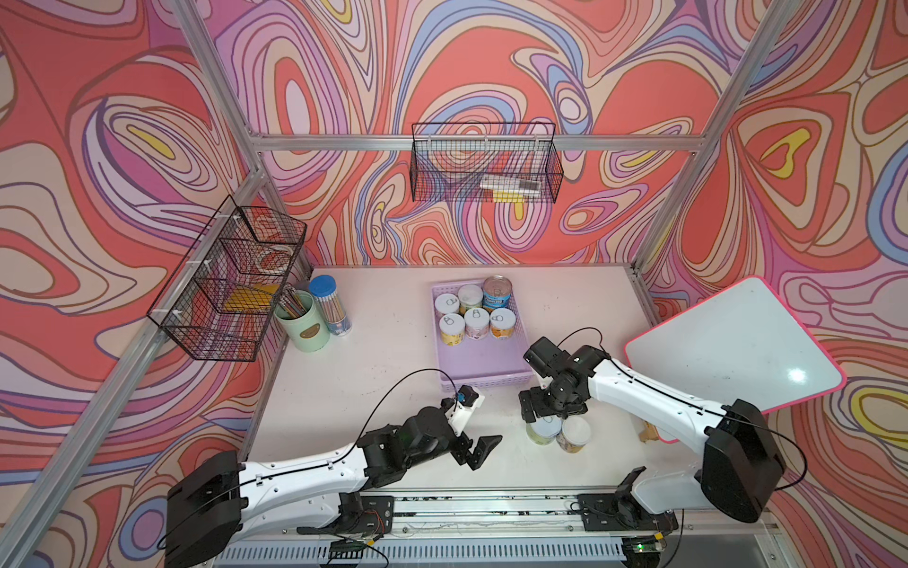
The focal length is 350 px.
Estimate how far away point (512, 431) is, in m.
0.878
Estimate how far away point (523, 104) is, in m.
0.871
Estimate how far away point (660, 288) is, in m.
1.157
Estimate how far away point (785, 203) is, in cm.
70.7
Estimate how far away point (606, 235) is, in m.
1.176
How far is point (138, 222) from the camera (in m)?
0.607
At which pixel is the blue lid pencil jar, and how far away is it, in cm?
(323, 289), 90.1 cm
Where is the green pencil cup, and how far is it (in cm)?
(297, 313), 93.7 cm
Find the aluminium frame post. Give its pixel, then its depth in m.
(707, 152), 0.916 m
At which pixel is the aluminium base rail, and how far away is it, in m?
(423, 531), 0.736 m
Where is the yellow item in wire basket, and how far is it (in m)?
(256, 297), 0.725 m
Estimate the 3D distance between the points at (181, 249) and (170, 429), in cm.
35.3
